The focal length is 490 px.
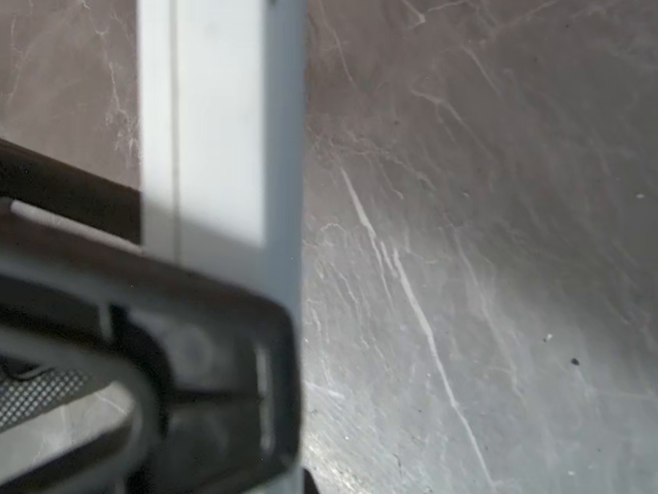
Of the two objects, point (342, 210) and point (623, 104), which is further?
point (342, 210)

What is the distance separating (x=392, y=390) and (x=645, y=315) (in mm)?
87

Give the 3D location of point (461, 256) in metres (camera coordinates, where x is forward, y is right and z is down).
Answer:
(0.201, 0.048, 0.002)

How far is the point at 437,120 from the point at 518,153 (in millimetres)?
32

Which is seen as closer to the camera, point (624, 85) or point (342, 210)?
point (624, 85)

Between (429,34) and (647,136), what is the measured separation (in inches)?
3.28

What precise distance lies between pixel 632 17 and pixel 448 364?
13.0 centimetres

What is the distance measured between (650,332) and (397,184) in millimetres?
93

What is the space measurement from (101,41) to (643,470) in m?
0.319

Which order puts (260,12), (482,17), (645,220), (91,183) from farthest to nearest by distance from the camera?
(482,17) → (645,220) → (91,183) → (260,12)

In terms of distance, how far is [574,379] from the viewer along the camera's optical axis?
18.7 cm

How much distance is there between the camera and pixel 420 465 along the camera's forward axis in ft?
0.663

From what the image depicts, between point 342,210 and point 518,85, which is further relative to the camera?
point 342,210

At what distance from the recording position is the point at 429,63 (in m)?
0.210

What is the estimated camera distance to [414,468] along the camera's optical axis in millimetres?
203

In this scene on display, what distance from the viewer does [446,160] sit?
20.5cm

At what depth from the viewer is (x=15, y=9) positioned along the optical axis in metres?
0.318

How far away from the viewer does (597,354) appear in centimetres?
18.5

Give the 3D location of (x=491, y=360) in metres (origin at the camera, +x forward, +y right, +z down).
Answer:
(0.196, 0.056, 0.038)

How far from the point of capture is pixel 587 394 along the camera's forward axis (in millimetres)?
185

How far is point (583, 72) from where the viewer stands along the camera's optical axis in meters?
0.191

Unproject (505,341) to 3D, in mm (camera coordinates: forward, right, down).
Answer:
(195, 60, 31)

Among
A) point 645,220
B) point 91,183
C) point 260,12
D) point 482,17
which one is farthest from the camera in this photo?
point 482,17
